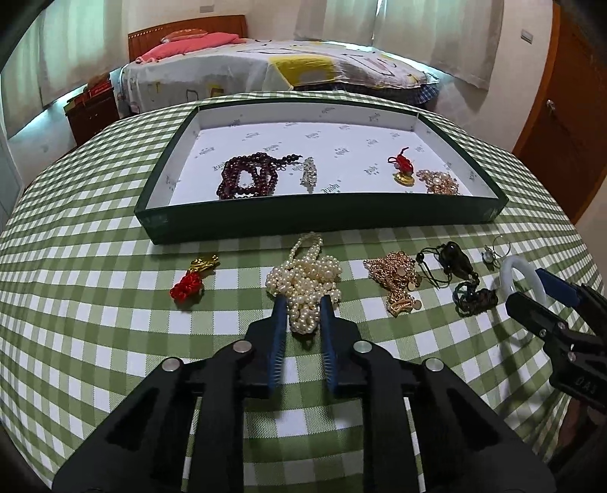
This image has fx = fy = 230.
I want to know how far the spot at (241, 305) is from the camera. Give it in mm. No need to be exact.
128 mm

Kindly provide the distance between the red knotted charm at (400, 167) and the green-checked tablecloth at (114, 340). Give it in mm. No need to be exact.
285 mm

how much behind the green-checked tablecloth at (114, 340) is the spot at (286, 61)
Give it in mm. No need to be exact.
325 mm

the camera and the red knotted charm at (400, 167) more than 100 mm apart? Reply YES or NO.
YES

